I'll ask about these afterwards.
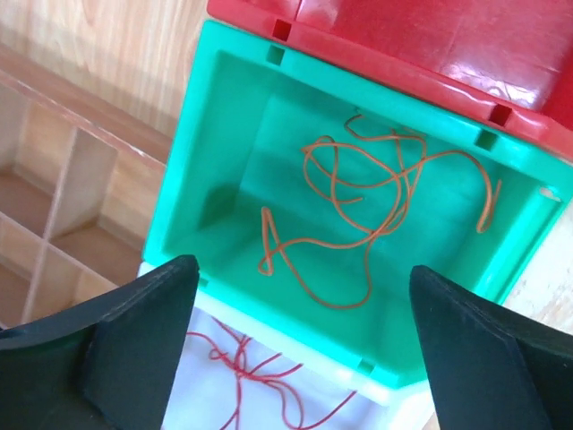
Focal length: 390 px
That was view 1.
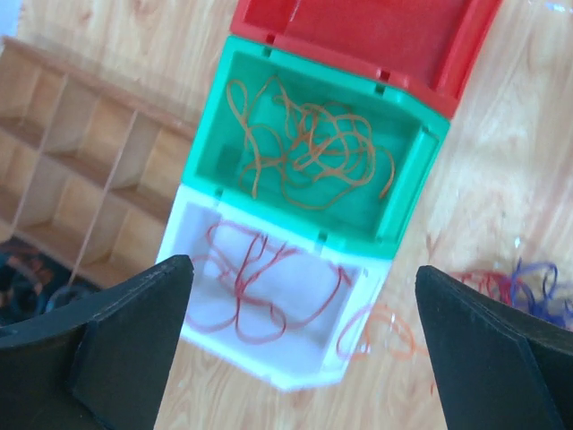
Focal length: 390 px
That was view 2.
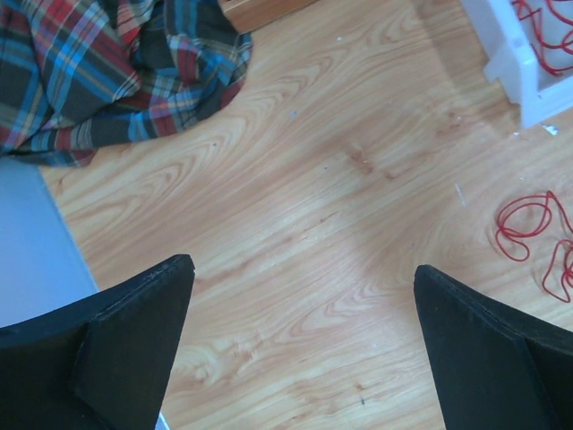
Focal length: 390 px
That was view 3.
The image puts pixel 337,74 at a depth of 14.5 in.
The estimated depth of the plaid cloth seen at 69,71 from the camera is 15.0 in.
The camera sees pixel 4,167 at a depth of 18.1 in.
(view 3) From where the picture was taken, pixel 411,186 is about 14.1 in away.
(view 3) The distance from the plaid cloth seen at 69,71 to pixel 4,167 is 6.5 in.
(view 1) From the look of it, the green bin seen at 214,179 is 8.5 in from the camera.
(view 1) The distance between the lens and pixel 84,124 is 9.1 in.
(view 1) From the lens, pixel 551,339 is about 2.9 in away.
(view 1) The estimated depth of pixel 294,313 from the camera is 7.4 in.
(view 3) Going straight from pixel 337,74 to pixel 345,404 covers 12.8 in.
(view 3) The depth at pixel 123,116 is 15.5 in.
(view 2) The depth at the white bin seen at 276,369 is 12.1 in.
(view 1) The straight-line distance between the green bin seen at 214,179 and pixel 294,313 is 3.4 in.
